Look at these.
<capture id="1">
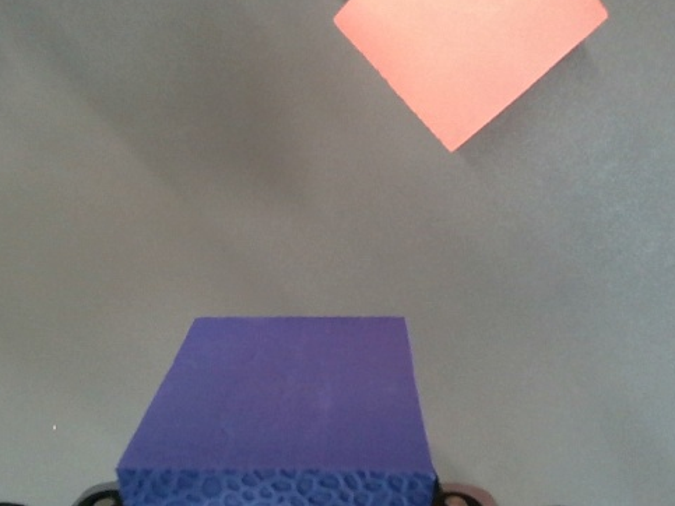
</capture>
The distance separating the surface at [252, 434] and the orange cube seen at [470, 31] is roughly 5.4 in.
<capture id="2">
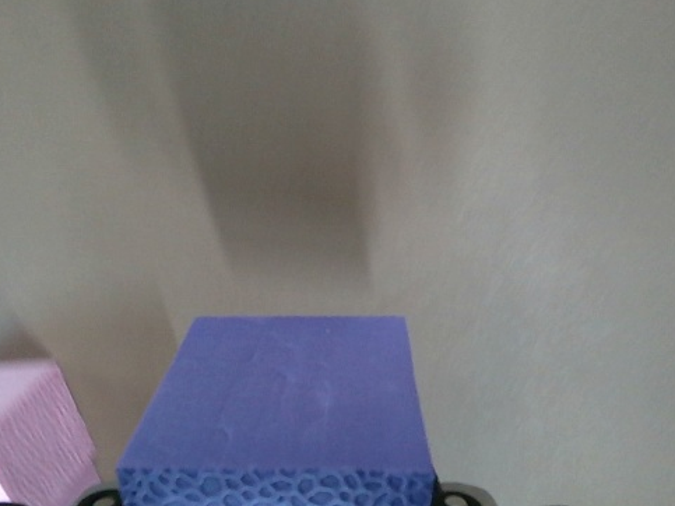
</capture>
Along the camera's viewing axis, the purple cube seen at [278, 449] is 4.0 in out.
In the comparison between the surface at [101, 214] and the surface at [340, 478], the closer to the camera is the surface at [340, 478].
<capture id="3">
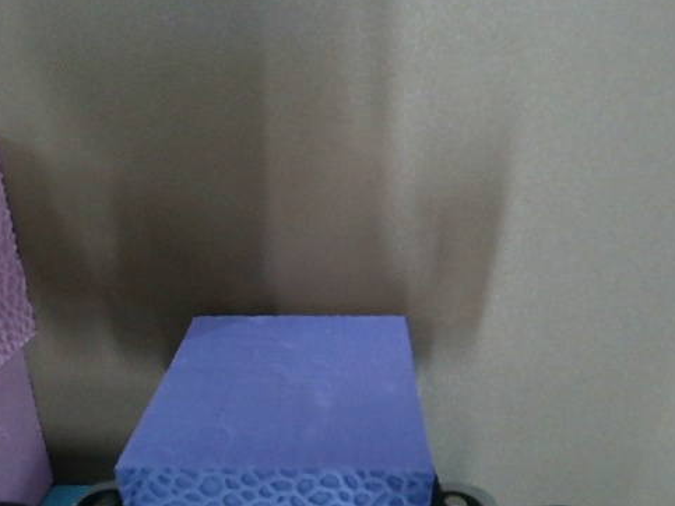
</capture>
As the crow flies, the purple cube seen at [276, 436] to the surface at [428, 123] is 3.2 in.
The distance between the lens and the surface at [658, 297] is 6.0 in.
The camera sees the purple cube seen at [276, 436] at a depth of 4.1 in.
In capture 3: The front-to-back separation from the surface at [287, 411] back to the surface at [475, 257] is 1.4 in.
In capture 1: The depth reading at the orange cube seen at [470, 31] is 6.7 in.
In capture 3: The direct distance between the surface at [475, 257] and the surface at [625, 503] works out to 4.2 in.
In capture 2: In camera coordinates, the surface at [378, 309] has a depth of 9.5 in.
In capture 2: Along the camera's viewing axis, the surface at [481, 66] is 7.8 in out.
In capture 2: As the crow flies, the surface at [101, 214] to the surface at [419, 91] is 5.9 in.
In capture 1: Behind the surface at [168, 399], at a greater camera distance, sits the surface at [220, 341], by 0.9 in.
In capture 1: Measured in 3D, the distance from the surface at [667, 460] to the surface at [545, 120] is 9.1 in.
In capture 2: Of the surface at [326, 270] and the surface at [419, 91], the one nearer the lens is the surface at [419, 91].
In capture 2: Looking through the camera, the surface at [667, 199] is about 8.1 in away.
